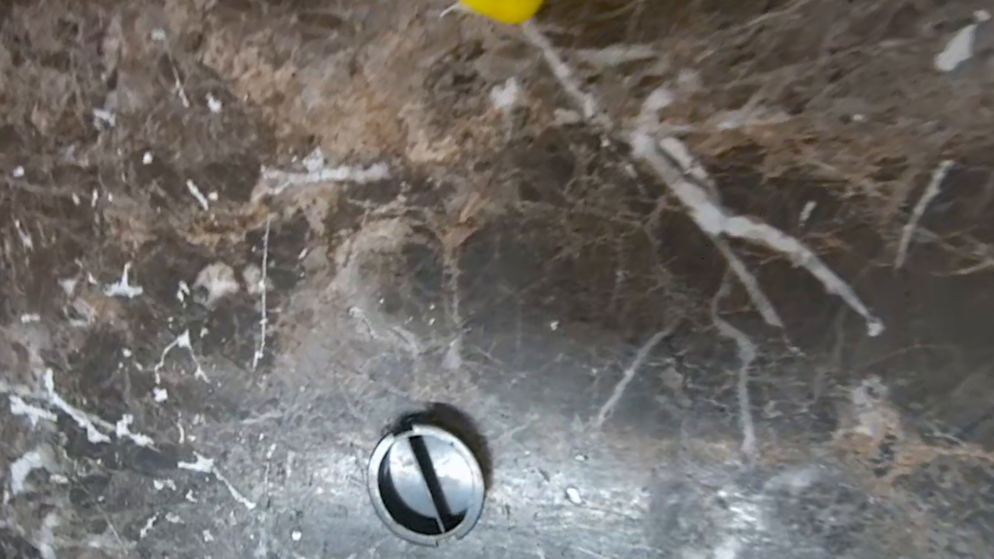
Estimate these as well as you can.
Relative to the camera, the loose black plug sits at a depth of 19 cm.
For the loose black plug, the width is 4 cm.
